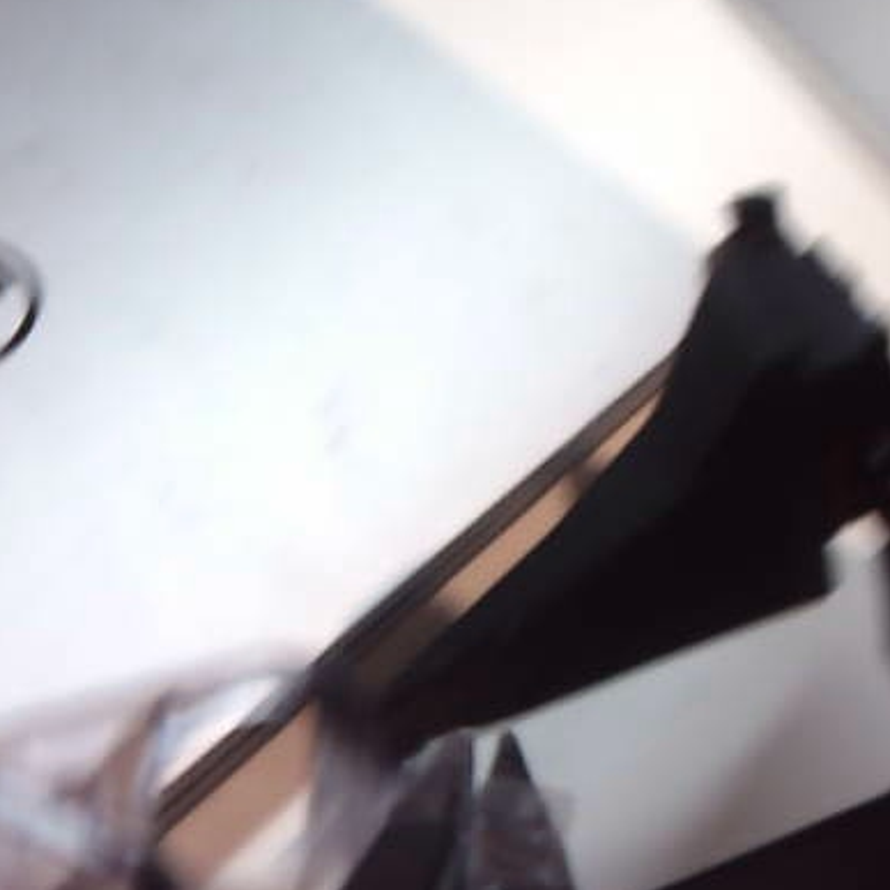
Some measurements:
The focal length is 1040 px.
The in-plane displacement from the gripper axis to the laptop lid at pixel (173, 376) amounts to 8.0 cm to the left and 3.3 cm down.
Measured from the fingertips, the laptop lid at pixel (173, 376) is 15.5 cm away.
